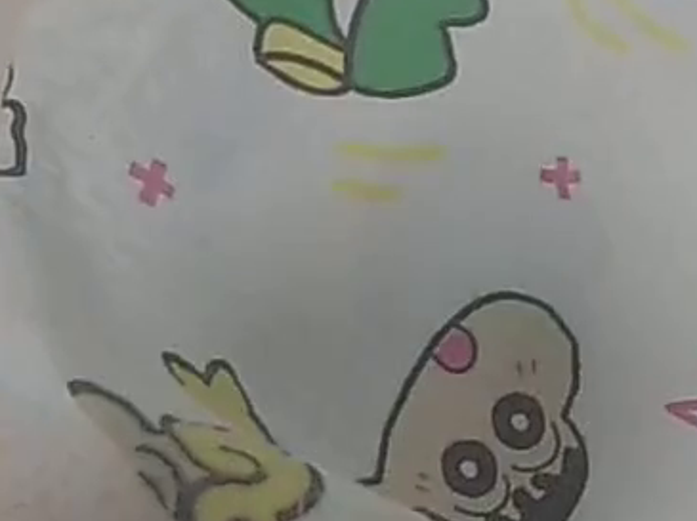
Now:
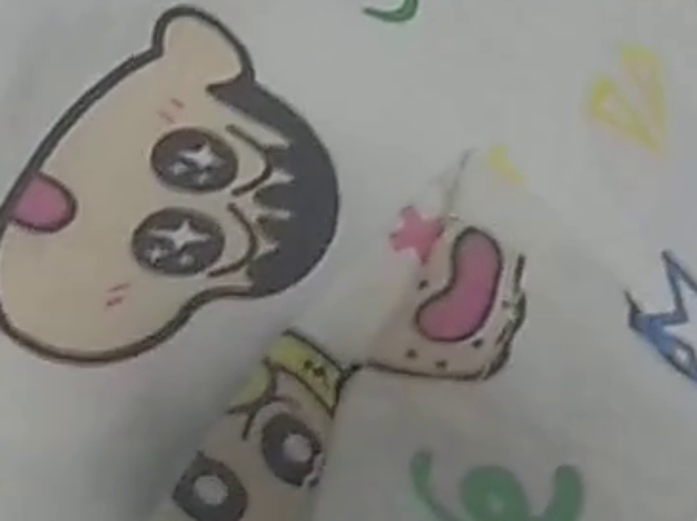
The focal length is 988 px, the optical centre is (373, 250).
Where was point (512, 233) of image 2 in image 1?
out of view
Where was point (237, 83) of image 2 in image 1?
out of view
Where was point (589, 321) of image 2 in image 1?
out of view
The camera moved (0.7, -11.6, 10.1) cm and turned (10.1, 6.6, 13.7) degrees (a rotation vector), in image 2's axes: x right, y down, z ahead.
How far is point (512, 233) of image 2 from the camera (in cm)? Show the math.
In image 1: out of view, so can't triangulate
Depth ≈ 14.4 cm
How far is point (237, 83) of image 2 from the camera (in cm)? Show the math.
In image 1: out of view, so can't triangulate
Depth ≈ 13.5 cm
